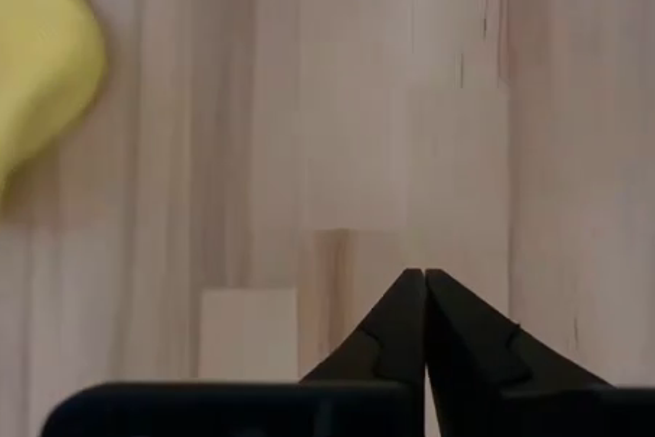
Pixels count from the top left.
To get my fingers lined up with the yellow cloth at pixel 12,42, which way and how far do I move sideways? left 6.0 inches
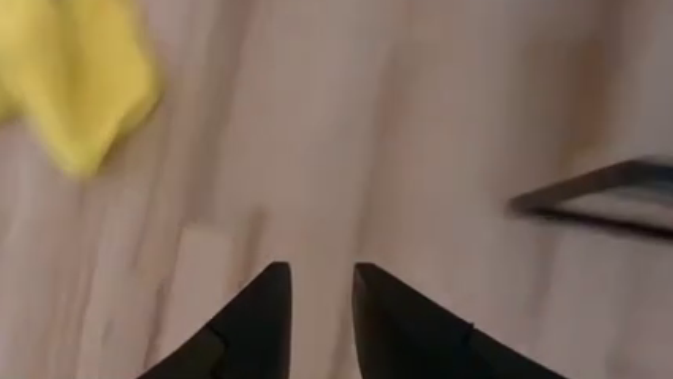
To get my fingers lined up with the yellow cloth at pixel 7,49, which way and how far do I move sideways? left 8.3 inches
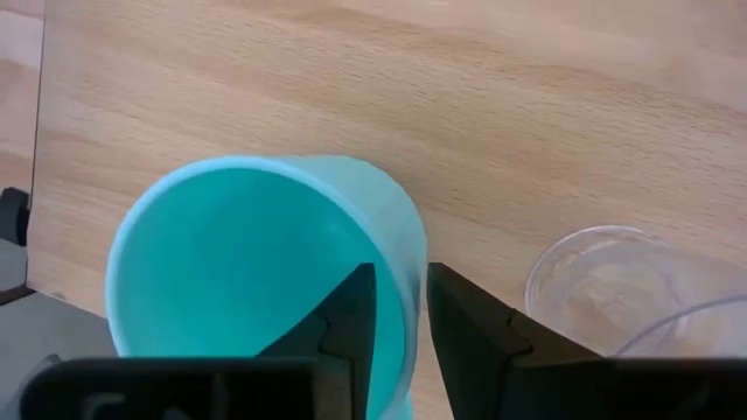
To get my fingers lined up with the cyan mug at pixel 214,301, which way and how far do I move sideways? left 2.7 inches
